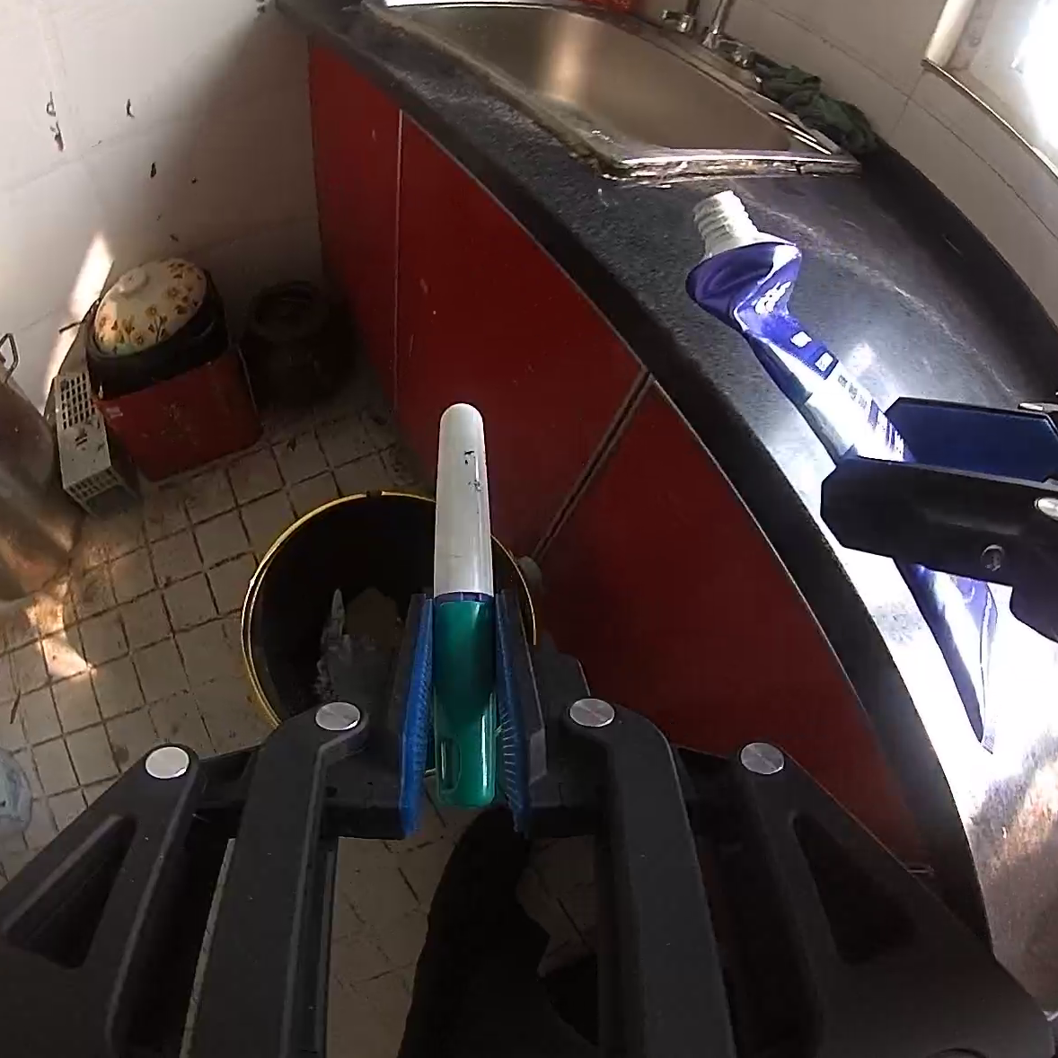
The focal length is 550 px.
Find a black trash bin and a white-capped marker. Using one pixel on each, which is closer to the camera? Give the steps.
Black trash bin: pixel (294, 610), depth ≈ 52.5 cm
White-capped marker: pixel (462, 520), depth ≈ 13.1 cm
Comparison: 13.1 < 52.5
Closer: white-capped marker
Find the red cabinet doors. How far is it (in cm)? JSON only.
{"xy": [500, 322], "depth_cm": 49.0}
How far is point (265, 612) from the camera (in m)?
0.45
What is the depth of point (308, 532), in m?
0.47
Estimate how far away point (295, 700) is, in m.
0.48
